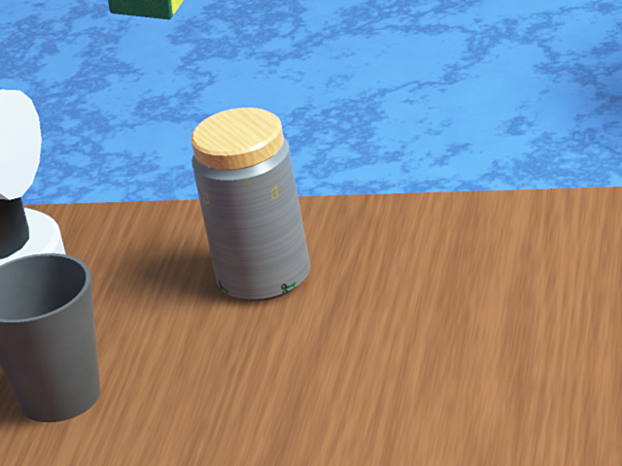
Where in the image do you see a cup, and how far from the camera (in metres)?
[51, 342], 1.371 metres

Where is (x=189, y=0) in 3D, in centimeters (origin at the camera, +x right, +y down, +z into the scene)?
(-19.8, -37.7, 341.2)

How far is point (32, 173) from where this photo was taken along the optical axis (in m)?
1.523

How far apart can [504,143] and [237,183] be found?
1479 mm

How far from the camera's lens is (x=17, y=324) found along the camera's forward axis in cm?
135.7

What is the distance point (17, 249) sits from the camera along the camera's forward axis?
5.046 ft

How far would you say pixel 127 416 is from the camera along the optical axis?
4.616ft

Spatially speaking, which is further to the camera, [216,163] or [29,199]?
[29,199]

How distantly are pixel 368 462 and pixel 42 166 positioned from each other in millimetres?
1762

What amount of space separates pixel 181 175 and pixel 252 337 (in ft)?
4.896

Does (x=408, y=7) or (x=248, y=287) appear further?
(x=408, y=7)

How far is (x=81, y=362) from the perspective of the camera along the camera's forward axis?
139.5 centimetres

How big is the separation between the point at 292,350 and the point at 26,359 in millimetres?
185

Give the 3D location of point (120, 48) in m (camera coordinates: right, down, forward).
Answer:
(-0.299, -0.290, 3.304)

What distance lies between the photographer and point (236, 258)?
147.6 centimetres

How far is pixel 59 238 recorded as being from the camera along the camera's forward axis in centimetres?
155.5

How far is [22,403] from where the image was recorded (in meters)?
1.413

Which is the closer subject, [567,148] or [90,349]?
[90,349]
